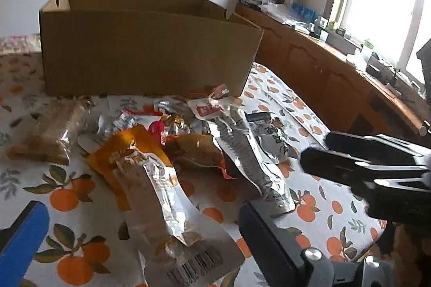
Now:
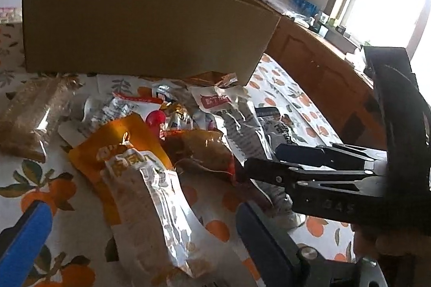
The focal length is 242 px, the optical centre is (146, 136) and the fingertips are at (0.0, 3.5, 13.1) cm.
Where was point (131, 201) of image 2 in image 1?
[138, 190]
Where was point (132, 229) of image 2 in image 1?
[139, 212]
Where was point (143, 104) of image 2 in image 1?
[147, 117]
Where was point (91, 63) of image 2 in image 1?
[101, 85]
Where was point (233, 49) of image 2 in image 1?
[224, 65]
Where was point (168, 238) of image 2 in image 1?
[166, 215]
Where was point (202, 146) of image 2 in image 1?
[194, 146]
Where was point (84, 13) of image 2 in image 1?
[93, 45]
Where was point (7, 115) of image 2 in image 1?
[35, 130]
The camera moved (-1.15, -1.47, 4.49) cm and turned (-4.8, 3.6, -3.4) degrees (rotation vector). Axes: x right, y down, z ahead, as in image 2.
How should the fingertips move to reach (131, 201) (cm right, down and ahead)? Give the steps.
In image 1: (138, 190)
Lens distortion: small
Corrected for the turn = (138, 190) rotated by (4.8, -3.6, 3.4) degrees = (120, 168)
Shift in y = 168 - 201 = -33 px
Pixels from centre = 168 - 136 = 32 px
Depth = (focal length · move down - pixels from centre · move ahead) / shift = (242 · (-1.47) - 32 · 4.49) / (-33) = (-355.74 - 143.68) / (-33) = -499.42 / (-33) = 15.1 cm
Right of the camera = (x - centre x) · depth / focal length = (131 - 146) · 15.1 / 242 = -0.9 cm
Down from the camera = (y - centre y) · depth / focal length = (201 - 136) · 15.1 / 242 = 4.1 cm
From the fingertips = (right, down, depth) - fingertips = (-0.9, 4.1, 15.1) - (0.0, 3.5, 13.1) = (-0.9, 0.6, 2.0) cm
Would closing now pinch that exact spot? no
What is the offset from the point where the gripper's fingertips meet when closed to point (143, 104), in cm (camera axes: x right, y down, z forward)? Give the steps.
In image 1: (147, 117)
Lens distortion: small
Corrected for the turn = (147, 117) rotated by (4.8, -3.6, 3.4) degrees = (133, 96)
Shift in x = 133 - 143 = -10 px
Pixels from centre = 133 - 146 = -13 px
Depth = (focal length · move right - pixels from centre · move ahead) / shift = (242 · (-1.15) - (-13) · 4.49) / (-10) = (-278.3 - (-58.37)) / (-10) = -219.93 / (-10) = 22.0 cm
Right of the camera = (x - centre x) · depth / focal length = (143 - 146) · 22.0 / 242 = -0.3 cm
Down from the camera = (y - centre y) · depth / focal length = (104 - 136) · 22.0 / 242 = -2.9 cm
From the fingertips = (right, down, depth) - fingertips = (-0.3, -2.9, 22.0) - (0.0, 3.5, 13.1) = (-0.3, -6.4, 8.9) cm
Would closing now pinch that exact spot? no
